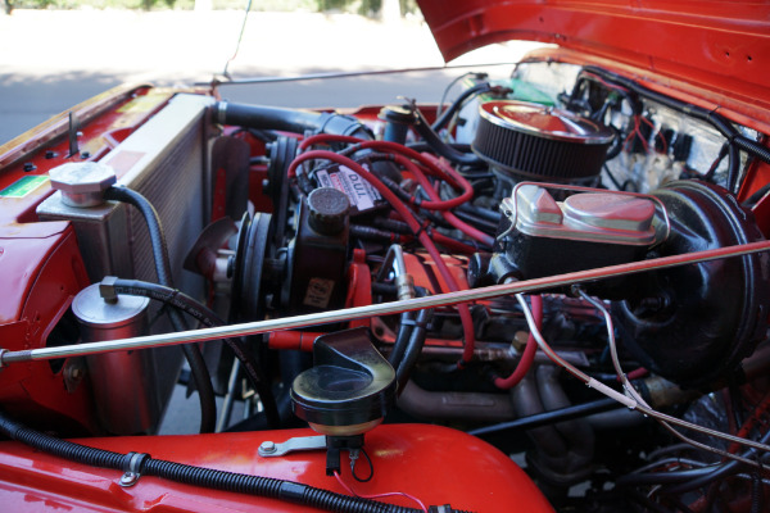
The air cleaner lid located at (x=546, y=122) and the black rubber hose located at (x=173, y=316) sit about 630 mm from each other.
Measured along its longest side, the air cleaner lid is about 209 mm.
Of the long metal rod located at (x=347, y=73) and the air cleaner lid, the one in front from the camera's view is the air cleaner lid.
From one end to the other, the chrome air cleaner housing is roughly 198 mm.
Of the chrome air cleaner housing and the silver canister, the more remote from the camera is the chrome air cleaner housing.
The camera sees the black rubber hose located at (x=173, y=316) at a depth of 749 mm.
